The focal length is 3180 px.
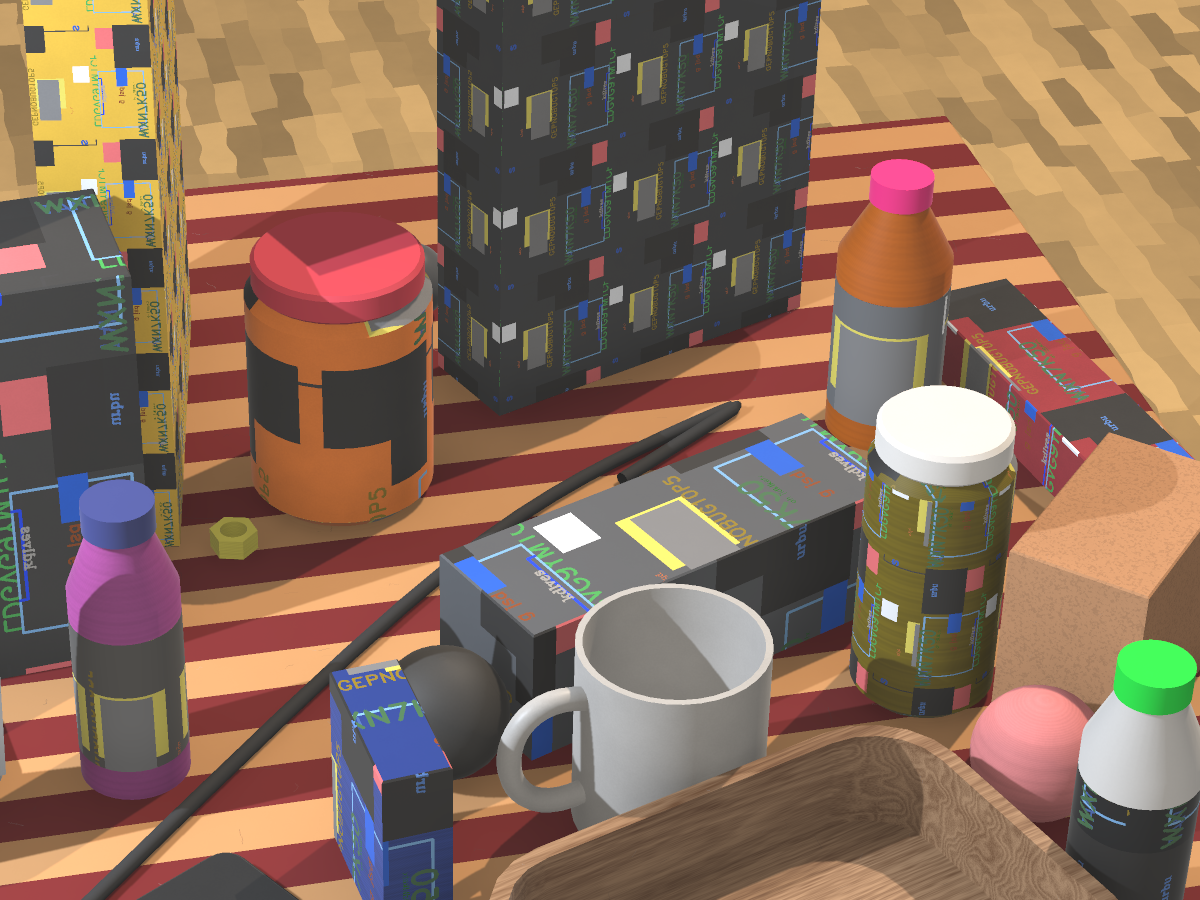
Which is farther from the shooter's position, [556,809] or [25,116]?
[25,116]

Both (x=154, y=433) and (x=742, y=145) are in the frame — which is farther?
(x=742, y=145)

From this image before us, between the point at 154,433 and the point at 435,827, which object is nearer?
the point at 435,827

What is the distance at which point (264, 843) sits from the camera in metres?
1.303

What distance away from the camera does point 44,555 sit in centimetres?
135.9

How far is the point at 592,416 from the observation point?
1572 mm

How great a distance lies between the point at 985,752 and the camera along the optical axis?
51.31 inches

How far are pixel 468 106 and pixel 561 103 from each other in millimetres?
44

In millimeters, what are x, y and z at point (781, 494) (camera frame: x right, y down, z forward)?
(80, 20, 1402)

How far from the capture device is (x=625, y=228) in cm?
155.8

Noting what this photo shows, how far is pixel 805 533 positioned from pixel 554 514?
0.360 feet

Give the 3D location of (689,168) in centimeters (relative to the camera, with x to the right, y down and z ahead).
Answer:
(4.4, -13.8, 156.5)

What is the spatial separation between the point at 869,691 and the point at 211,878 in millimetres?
300

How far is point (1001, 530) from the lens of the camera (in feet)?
4.374

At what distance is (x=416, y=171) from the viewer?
1.773m

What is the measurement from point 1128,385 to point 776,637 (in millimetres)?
297

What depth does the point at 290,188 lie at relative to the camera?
5.753ft

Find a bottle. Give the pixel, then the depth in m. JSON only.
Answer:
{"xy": [888, 301], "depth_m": 1.504}
